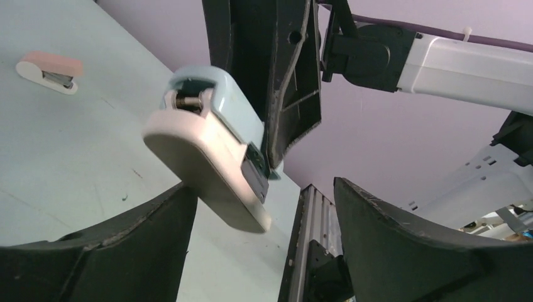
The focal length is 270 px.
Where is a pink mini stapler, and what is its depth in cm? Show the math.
Location: (49, 70)
Edges: (44, 85), (53, 54)
Size in the image = √((53 - 44)² + (85 - 54)²) = 32 px
Actual size ≈ 4.4 cm
Depth = focal length × actual size / size in the image = 270 × 4.4 / 32 = 37.1 cm
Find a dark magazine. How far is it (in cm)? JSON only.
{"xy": [256, 175], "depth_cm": 14.3}
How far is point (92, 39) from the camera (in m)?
0.509
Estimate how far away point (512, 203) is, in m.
0.307
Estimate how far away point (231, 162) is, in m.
0.114
